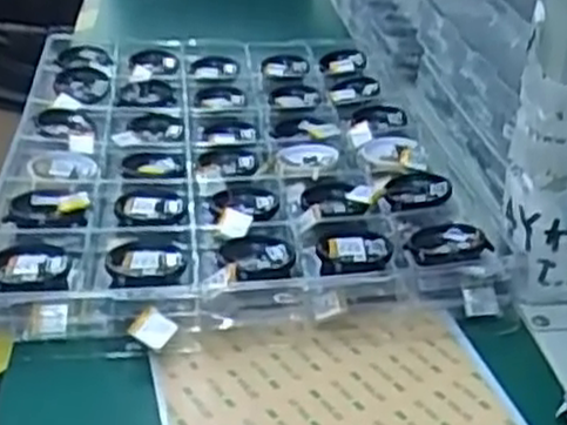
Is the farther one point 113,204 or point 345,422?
point 113,204

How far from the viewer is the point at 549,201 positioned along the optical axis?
0.487 m

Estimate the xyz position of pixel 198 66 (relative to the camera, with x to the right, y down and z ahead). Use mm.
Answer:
(-76, -131, 817)

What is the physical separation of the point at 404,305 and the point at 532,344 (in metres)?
0.080

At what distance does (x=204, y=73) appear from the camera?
2.610 ft

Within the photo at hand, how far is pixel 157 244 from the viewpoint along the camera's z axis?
532mm

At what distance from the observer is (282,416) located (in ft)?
1.419

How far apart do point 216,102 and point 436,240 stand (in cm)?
27.4

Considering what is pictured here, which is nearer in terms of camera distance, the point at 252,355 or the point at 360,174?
the point at 252,355

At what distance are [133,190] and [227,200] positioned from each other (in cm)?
6.1

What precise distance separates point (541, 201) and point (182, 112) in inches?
13.05

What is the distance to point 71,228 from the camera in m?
0.539

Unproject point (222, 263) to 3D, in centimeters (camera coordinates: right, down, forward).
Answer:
(-3.4, 2.9, 50.7)

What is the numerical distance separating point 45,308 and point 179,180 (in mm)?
163

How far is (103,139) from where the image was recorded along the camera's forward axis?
66.4 centimetres

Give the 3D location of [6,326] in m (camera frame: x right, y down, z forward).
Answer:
(-0.141, 0.058, 0.469)

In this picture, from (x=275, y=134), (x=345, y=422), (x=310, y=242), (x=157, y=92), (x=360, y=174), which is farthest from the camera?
(x=157, y=92)

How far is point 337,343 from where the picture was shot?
484 millimetres

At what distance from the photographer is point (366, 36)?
86.9 centimetres

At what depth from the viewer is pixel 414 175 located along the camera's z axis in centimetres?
60.8

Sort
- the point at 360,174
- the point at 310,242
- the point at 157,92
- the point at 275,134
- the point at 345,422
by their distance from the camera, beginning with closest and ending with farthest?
the point at 345,422 < the point at 310,242 < the point at 360,174 < the point at 275,134 < the point at 157,92

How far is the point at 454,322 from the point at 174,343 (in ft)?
0.506

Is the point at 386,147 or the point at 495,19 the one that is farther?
the point at 495,19
